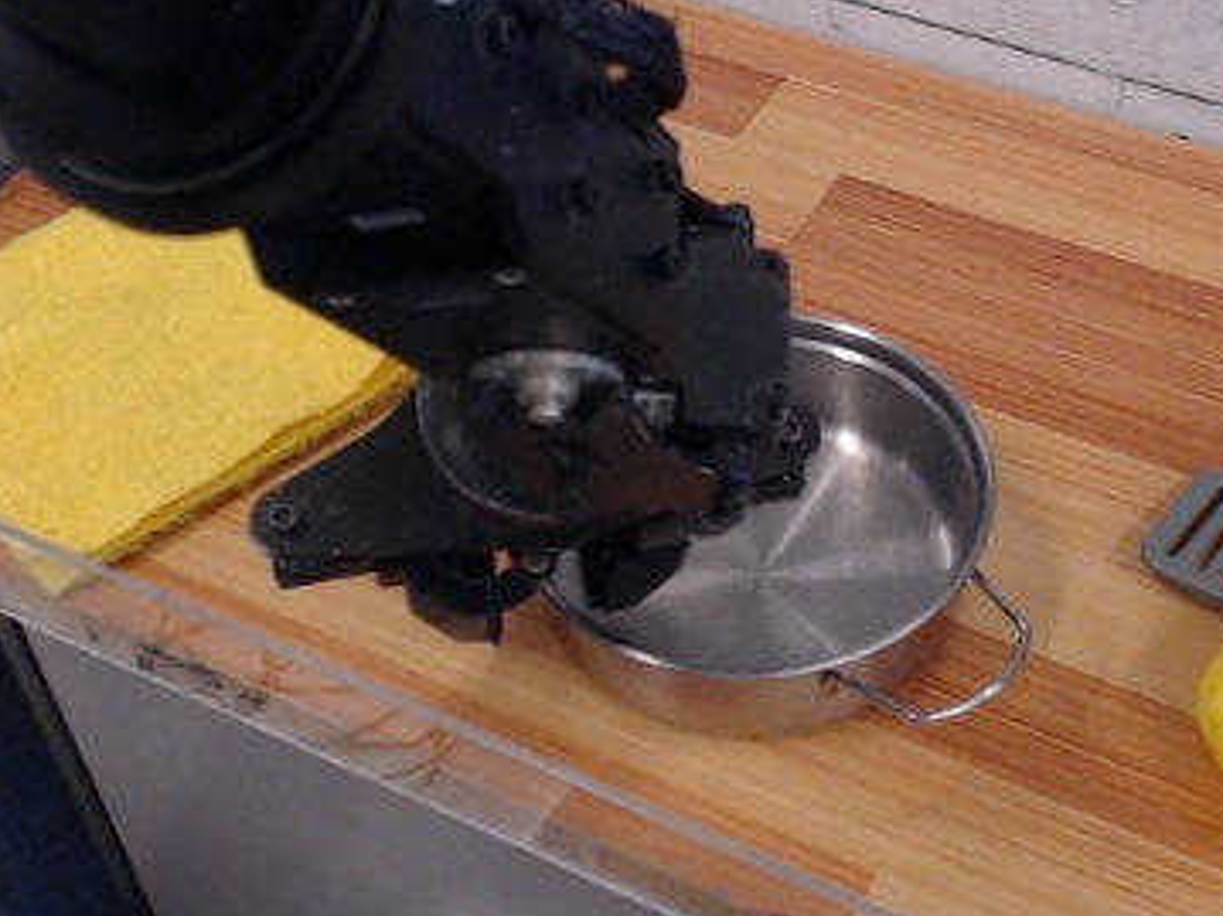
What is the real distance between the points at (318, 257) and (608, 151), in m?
0.036
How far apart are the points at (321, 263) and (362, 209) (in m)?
0.018
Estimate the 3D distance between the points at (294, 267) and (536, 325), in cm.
2.9
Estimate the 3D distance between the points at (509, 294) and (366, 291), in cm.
1.6
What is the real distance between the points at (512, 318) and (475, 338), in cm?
0.8
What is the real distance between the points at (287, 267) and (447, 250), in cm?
1.8
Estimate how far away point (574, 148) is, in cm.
23.8
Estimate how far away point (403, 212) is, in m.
0.229
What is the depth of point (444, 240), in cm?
23.6
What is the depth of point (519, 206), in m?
0.224
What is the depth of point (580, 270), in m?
0.235
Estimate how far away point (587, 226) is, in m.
0.239
